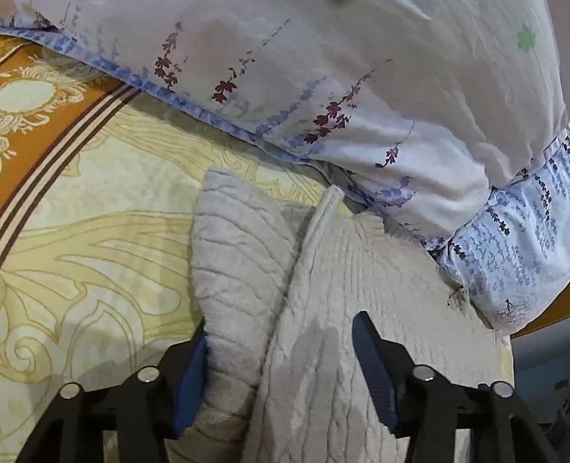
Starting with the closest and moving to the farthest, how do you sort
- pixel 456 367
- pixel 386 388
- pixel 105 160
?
pixel 386 388, pixel 105 160, pixel 456 367

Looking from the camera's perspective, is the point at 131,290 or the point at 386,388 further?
the point at 131,290

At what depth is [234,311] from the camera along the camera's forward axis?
4.16 inches

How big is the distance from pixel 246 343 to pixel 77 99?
0.162 meters

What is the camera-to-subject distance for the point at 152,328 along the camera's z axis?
10.5cm

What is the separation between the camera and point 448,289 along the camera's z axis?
11.90 inches

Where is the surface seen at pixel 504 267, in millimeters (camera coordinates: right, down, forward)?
(283, 42, 286)

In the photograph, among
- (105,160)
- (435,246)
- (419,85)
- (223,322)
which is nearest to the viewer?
(223,322)

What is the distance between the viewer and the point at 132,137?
138 mm

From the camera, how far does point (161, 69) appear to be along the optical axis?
0.436 ft

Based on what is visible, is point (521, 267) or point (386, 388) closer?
point (386, 388)

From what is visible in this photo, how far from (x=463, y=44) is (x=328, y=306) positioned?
169 millimetres

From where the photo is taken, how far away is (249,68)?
13.1cm

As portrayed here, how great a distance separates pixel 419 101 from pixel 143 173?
0.171m

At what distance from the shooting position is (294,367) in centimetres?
10.9

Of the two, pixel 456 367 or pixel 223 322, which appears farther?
pixel 456 367

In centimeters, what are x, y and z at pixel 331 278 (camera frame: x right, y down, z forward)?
(2.6, 2.6, 15.5)

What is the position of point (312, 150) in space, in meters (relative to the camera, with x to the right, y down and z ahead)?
(0.018, -0.055, 0.186)

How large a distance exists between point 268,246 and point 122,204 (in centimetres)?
7.4

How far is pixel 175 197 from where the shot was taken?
0.462 ft

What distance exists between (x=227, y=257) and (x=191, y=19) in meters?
0.115

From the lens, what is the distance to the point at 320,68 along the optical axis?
0.132 m

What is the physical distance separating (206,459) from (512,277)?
0.405 m
